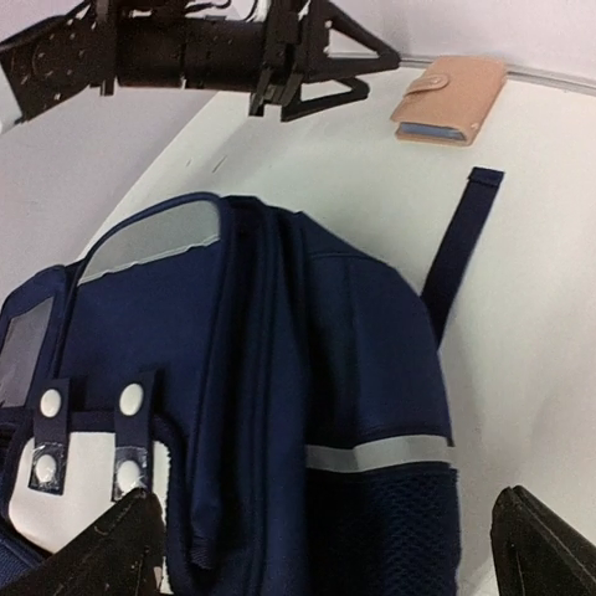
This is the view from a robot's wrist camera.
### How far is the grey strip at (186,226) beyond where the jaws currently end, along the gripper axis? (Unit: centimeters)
The grey strip at (186,226): 13.5 cm.

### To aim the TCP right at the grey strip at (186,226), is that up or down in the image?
Move the hand up.

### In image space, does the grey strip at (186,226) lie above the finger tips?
Yes.

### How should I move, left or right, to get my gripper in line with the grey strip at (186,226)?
Left, that's it.

